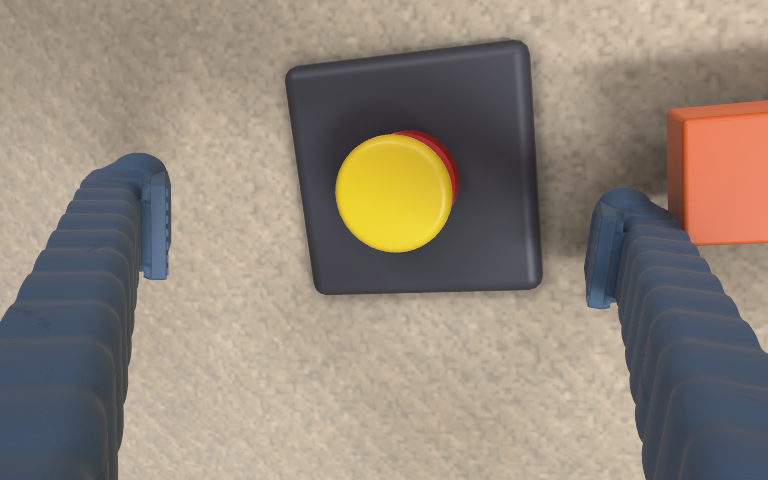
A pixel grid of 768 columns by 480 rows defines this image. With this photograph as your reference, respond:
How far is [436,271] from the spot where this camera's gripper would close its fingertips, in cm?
5.4

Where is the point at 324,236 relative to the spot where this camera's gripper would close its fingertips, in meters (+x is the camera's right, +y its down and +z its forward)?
(-0.029, 0.005, 0.051)

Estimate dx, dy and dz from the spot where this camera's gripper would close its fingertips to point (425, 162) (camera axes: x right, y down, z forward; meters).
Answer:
(0.018, -0.025, -0.013)

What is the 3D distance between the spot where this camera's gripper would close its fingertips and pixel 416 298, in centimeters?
7.2

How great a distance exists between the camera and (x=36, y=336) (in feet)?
0.420

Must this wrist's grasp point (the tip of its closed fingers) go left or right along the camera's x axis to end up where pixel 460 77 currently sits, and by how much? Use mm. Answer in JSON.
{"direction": "right", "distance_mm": 36}

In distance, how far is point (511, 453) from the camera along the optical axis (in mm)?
372

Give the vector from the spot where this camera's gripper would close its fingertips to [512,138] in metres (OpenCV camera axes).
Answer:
(0.060, -0.040, 0.014)

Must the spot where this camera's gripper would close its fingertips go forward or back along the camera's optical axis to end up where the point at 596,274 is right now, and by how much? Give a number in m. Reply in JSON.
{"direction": "back", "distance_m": 0.035}

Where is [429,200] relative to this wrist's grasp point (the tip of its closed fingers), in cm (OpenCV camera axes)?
(2.0, -1.0, -1.0)

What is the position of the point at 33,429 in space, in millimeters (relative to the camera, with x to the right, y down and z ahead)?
(-49, 27, 97)

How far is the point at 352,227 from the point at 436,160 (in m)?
0.048

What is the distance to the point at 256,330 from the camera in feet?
1.284

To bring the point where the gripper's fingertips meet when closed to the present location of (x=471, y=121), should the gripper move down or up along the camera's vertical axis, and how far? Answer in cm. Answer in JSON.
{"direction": "up", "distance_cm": 4.8}

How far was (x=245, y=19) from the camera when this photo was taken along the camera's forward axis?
34.6 centimetres

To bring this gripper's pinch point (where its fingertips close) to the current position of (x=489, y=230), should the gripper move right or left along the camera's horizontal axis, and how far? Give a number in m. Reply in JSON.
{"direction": "right", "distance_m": 0.052}

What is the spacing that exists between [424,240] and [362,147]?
0.048m

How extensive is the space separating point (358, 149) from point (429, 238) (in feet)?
0.161

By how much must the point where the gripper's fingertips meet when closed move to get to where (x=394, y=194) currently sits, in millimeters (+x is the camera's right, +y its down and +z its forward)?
(6, -12, -6)

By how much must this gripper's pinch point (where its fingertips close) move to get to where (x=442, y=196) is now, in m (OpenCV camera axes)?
(0.026, -0.011, -0.011)
